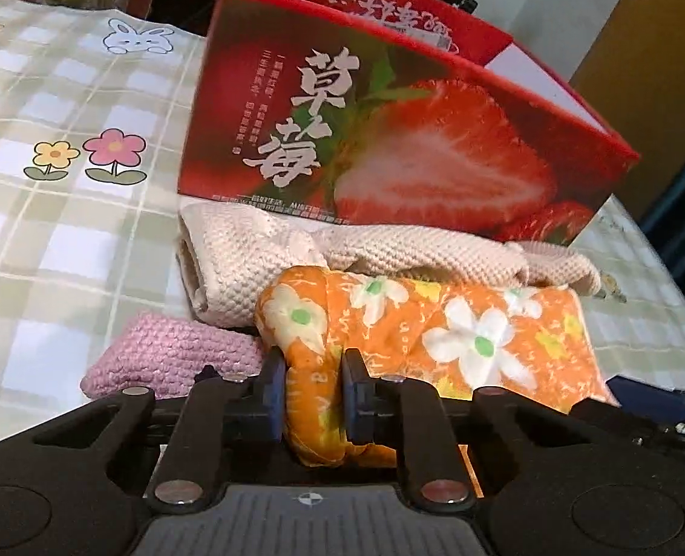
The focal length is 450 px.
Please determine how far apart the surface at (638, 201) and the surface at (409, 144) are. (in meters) 0.79 meters
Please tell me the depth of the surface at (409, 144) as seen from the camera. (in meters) 0.25 meters
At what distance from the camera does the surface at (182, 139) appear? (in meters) 0.29 meters
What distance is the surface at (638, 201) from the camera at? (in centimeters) 78 centimeters
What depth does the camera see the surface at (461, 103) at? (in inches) 9 inches
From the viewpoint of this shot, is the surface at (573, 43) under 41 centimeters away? no
